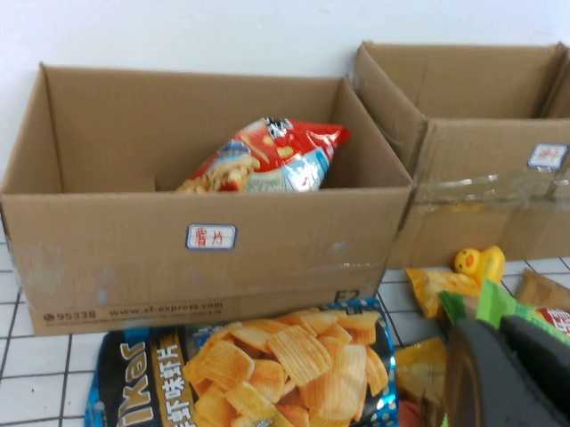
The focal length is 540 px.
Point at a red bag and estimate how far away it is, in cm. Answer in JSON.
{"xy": [273, 156], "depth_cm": 49.9}
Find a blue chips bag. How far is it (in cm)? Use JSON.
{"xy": [313, 366], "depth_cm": 38.1}
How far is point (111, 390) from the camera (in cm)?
42.1
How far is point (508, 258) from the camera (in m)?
0.62
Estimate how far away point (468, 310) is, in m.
0.48
